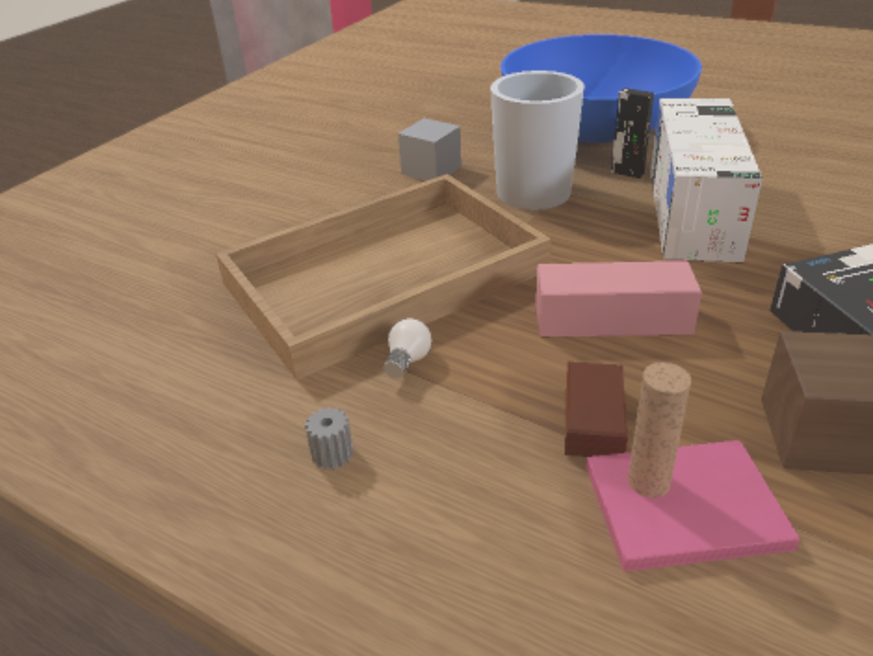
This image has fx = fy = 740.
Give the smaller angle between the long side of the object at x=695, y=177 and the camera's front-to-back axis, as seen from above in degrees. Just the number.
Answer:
12
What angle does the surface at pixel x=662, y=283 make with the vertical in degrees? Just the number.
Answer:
88
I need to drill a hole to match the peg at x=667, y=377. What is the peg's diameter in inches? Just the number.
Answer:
0.7
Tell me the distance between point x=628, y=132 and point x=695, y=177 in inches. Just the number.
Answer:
5.0
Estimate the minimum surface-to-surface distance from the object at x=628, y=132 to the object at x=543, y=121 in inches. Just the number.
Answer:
1.5
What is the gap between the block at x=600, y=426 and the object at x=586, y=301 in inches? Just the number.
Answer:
1.6
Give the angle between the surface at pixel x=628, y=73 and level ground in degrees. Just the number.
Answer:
54
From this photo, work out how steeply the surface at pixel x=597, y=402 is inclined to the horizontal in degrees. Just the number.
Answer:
0
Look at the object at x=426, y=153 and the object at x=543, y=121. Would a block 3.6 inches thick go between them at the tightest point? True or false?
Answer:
false
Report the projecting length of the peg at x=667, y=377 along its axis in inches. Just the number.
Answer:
2.4
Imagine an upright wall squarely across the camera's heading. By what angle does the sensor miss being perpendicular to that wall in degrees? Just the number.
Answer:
52
